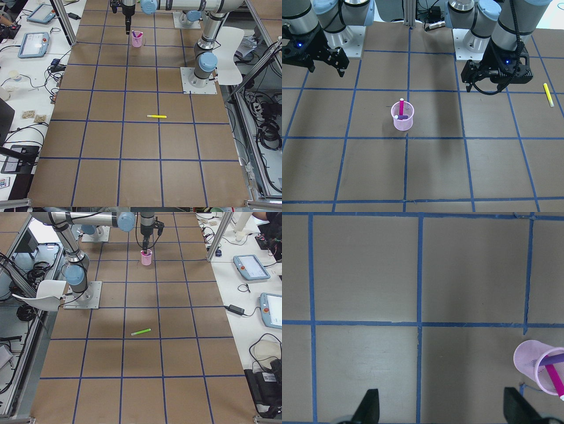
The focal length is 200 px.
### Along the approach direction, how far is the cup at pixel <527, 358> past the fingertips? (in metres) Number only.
0.250

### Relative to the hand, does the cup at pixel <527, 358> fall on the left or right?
right

